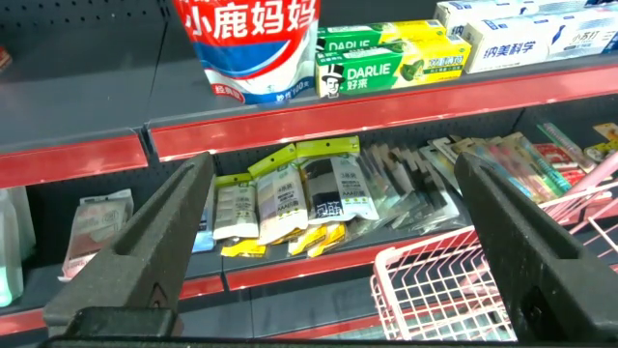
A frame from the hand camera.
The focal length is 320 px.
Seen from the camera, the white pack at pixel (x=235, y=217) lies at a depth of 67.7 centimeters.
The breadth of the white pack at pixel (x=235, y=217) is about 8.2 centimeters.
